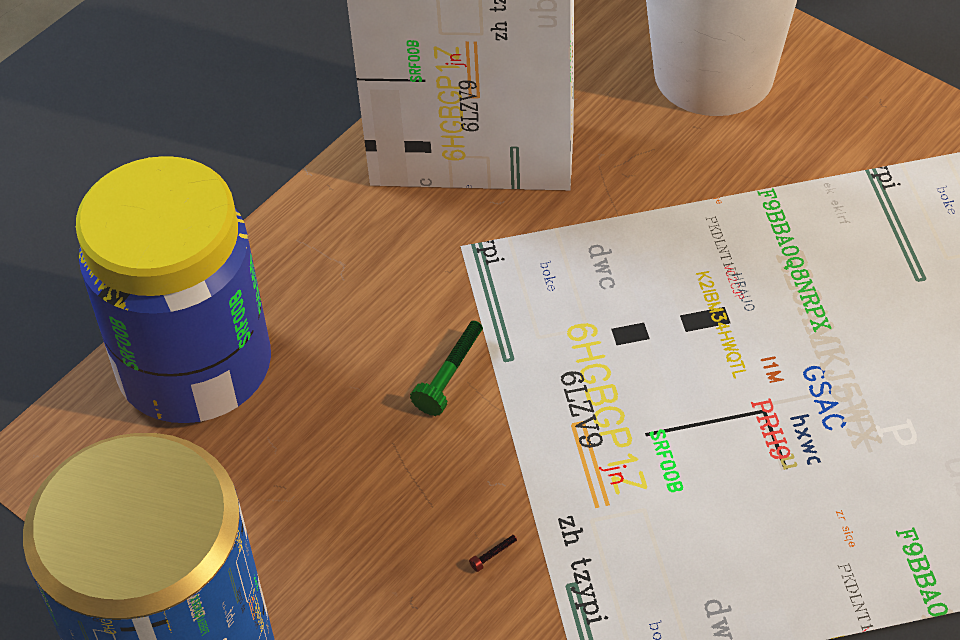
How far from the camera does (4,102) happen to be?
0.857 meters

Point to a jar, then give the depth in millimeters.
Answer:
[173, 288], 677 millimeters

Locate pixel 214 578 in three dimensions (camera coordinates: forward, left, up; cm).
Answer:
(56.8, 7.9, -7.7)

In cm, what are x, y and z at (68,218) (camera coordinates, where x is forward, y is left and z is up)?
(81.3, 17.6, 4.3)

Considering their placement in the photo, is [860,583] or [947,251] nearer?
[860,583]

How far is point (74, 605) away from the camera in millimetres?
561

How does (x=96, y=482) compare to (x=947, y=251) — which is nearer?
(x=96, y=482)

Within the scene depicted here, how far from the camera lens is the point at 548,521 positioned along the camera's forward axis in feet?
2.331

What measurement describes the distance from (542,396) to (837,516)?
12.3 centimetres

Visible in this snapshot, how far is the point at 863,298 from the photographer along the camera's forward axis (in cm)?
76.9

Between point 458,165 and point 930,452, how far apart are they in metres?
0.229

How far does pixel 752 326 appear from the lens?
0.763 meters

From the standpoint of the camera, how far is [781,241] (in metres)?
0.789

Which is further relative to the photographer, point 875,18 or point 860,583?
point 875,18

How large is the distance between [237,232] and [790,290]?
0.230 metres

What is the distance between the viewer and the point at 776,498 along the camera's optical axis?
71.3 centimetres

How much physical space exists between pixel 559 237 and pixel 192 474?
257mm

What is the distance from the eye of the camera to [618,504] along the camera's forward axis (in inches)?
28.11
